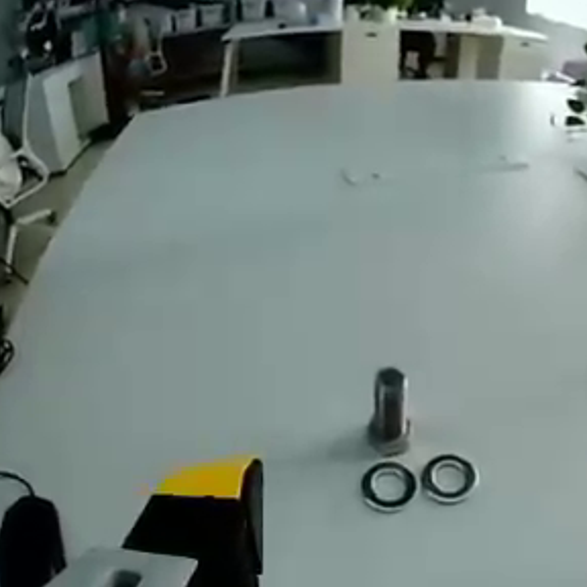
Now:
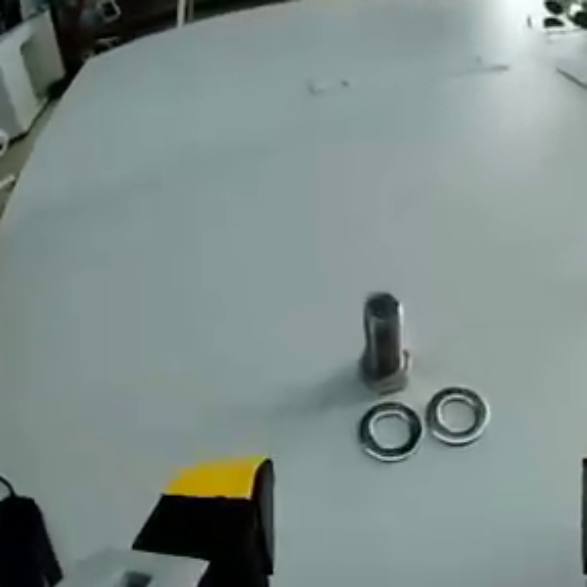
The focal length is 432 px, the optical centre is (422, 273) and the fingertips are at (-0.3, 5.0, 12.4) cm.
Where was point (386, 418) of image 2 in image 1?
[386, 475]
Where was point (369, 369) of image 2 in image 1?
[376, 432]
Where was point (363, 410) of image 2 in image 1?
[367, 467]
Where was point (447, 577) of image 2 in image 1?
out of view
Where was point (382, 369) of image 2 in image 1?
[387, 433]
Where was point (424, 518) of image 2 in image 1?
[413, 562]
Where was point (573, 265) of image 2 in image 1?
[569, 355]
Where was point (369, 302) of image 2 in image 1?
[380, 374]
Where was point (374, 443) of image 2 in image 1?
[374, 495]
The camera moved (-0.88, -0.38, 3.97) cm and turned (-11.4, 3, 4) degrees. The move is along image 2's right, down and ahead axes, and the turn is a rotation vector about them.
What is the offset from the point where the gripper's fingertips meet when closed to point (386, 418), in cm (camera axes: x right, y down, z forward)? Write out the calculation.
In image 1: (386, 475)
Lens distortion: too large to triangulate
Depth ≈ 24.0 cm
Right of the camera ≈ -2.0 cm
Down from the camera ≈ 8.4 cm
Offset = (right, down, depth) − fingertips = (-2.0, 8.4, 24.0) − (-0.3, 5.0, 12.4) = (-1.7, 3.4, 11.6) cm
Between the fingers? no
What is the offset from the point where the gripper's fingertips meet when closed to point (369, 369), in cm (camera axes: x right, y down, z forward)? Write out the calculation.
In image 1: (376, 432)
Lens distortion: too large to triangulate
Depth ≈ 24.4 cm
Right of the camera ≈ -3.0 cm
Down from the camera ≈ 5.6 cm
Offset = (right, down, depth) − fingertips = (-3.0, 5.6, 24.4) − (-0.3, 5.0, 12.4) = (-2.7, 0.6, 12.0) cm
Between the fingers? no
